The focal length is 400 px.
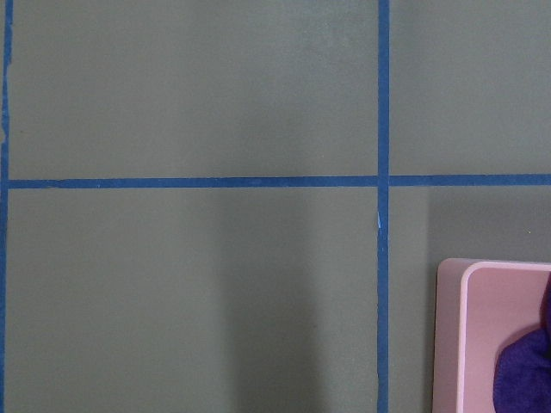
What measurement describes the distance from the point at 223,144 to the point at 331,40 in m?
0.147

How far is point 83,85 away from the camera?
0.425 m

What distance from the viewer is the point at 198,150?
40.6cm

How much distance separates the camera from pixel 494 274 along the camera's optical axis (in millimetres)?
359

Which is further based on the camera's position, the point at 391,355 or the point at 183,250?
the point at 183,250

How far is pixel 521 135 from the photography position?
360 mm

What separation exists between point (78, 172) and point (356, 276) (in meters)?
0.309

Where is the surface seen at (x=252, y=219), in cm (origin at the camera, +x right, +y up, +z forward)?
(-2.4, -1.5, 39.7)

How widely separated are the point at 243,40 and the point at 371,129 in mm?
156

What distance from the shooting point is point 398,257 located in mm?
376

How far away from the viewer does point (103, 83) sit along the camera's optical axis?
422 millimetres

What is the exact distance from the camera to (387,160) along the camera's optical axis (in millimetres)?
377

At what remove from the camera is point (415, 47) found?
374 mm

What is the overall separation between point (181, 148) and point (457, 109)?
0.270 meters

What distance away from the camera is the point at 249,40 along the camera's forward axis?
0.398 m

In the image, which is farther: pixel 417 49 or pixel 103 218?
pixel 103 218

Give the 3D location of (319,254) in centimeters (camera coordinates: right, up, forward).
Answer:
(4.2, -4.8, 38.7)

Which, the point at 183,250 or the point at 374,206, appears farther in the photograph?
the point at 183,250

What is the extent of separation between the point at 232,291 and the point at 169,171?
13.9 cm

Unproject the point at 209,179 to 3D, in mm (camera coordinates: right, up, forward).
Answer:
(-68, 26, 403)

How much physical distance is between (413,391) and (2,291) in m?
0.444
